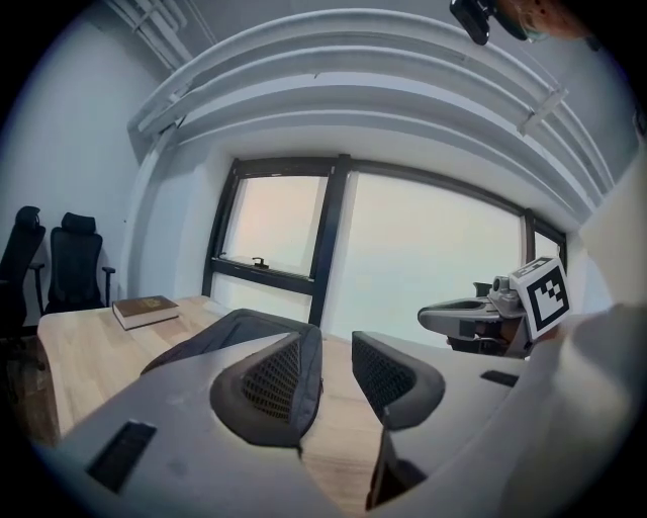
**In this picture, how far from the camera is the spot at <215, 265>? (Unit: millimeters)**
1017

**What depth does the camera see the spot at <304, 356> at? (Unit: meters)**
0.327

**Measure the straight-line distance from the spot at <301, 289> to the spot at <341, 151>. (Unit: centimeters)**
92.0

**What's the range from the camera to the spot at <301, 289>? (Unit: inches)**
36.0

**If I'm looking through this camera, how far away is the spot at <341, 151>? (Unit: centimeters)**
86.5

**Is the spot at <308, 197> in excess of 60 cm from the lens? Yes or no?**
Yes

